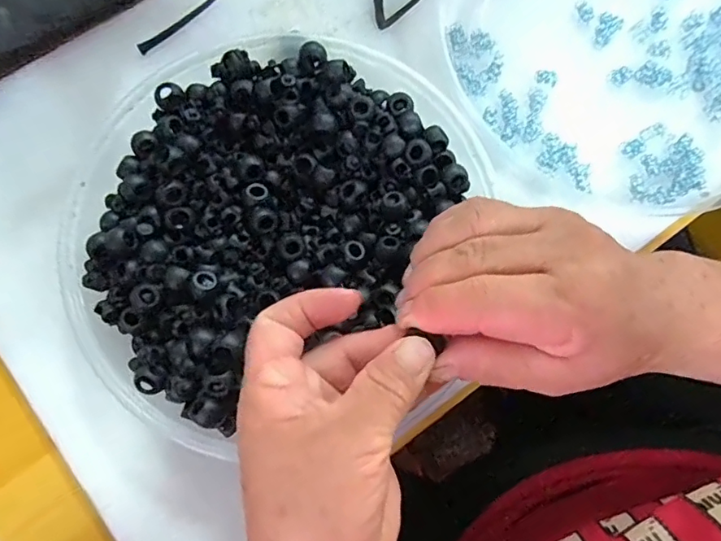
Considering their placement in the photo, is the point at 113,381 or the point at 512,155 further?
the point at 512,155

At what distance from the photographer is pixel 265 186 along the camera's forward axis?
0.987ft

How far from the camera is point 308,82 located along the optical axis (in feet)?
0.99

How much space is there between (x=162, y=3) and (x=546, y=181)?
0.28m

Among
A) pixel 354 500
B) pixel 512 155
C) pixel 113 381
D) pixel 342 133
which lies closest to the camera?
pixel 354 500

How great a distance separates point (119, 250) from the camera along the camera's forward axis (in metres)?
0.28

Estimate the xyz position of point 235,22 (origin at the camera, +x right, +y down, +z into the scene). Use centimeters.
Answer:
(-8.3, -16.5, 35.6)

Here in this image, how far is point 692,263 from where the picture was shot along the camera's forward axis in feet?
0.74

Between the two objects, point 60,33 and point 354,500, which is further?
point 60,33

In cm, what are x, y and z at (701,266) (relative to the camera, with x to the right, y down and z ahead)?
(15.0, -0.2, 22.6)

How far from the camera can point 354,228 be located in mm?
298

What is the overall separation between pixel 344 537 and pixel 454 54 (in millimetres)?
296

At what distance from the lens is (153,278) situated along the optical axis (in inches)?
10.91

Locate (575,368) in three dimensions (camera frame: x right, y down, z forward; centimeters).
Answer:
(8.1, 3.7, 19.5)

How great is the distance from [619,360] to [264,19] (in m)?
0.30

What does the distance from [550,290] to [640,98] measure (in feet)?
0.79

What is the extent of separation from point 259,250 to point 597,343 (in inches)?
7.07

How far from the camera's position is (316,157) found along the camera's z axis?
30.2cm

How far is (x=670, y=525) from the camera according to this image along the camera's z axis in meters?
0.21

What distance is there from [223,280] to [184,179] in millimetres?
62

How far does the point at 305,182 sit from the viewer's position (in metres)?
0.30

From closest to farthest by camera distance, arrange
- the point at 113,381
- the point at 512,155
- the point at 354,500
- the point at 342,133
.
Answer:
the point at 354,500 → the point at 113,381 → the point at 342,133 → the point at 512,155

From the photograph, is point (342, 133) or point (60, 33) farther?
point (60, 33)
